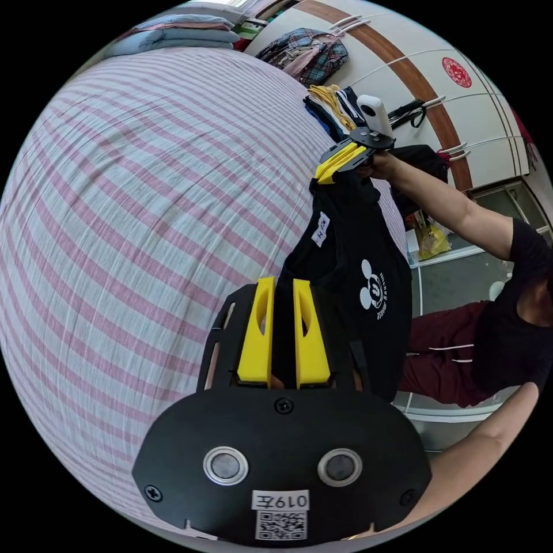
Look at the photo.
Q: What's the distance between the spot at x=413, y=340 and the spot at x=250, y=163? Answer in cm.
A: 81.4 centimeters
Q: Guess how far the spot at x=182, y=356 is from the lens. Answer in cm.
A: 11.9 centimeters
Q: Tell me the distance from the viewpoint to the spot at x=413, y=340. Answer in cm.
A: 52.0 centimeters
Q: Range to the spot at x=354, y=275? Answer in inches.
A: 11.1 inches
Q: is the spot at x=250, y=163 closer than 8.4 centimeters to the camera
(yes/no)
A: no
